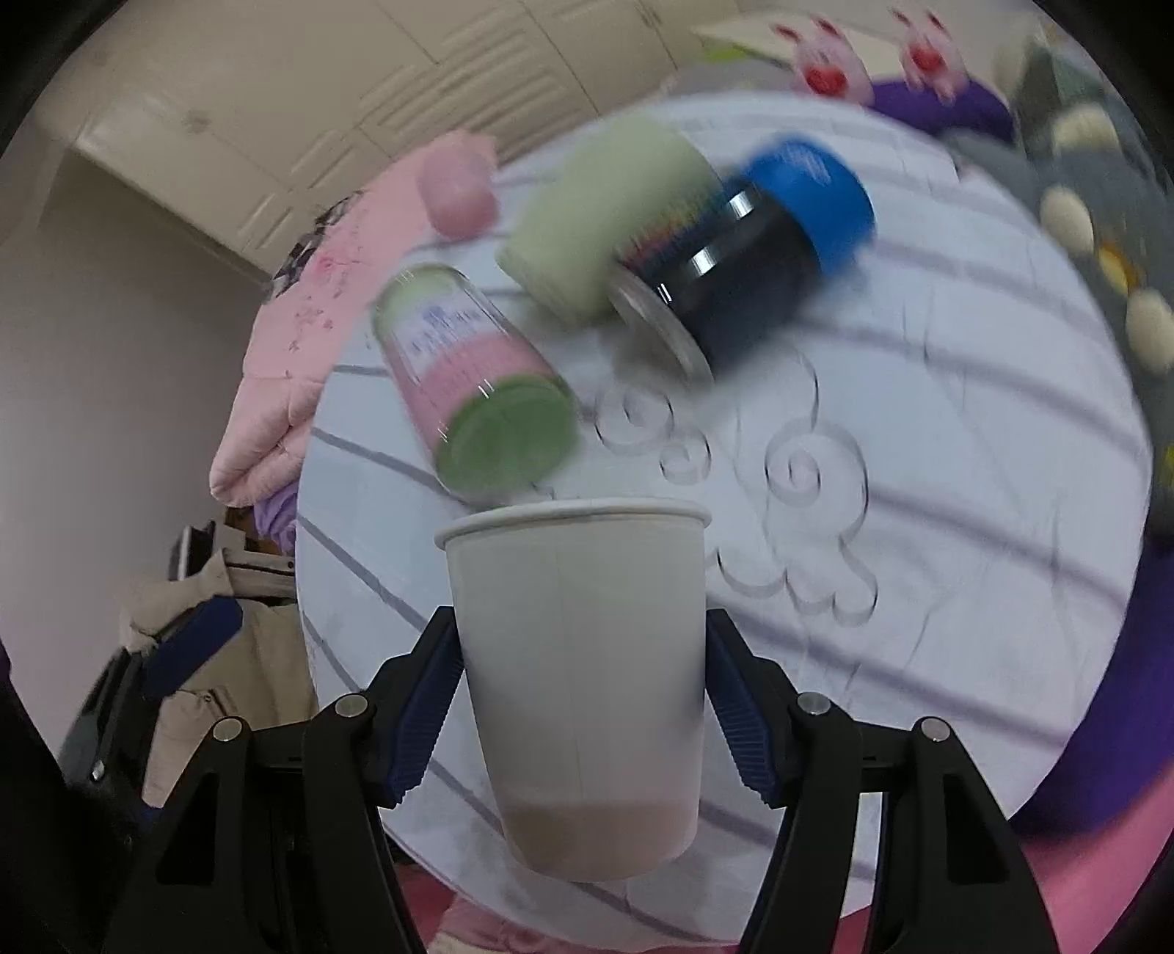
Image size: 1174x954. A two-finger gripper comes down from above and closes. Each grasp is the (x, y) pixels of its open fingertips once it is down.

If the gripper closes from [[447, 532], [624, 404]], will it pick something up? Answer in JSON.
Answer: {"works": false, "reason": "slips"}

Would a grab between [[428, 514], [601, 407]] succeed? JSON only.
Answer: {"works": false, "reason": "slips"}

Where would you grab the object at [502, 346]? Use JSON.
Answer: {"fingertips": [[404, 413], [528, 306]]}

